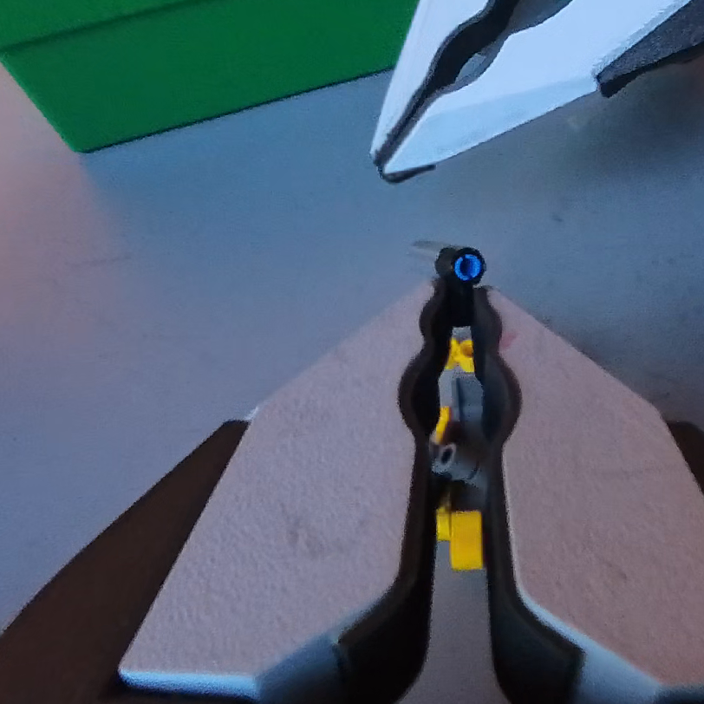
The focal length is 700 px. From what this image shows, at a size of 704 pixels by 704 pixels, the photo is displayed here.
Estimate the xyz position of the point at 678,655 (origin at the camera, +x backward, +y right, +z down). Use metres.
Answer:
(-0.062, 0.031, 0.029)

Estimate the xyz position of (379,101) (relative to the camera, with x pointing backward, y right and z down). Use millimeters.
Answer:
(-295, 15, -105)

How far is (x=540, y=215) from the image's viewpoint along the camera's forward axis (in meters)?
0.243

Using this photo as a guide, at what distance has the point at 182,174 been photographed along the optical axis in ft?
0.952

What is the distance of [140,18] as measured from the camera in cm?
26.4

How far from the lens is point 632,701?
6.0 centimetres

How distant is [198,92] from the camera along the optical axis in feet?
0.965

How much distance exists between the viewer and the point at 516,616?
69 millimetres

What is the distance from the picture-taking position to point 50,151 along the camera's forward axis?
31.2 centimetres

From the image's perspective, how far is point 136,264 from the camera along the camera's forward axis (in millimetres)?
266

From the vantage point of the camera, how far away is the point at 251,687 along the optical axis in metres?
0.066
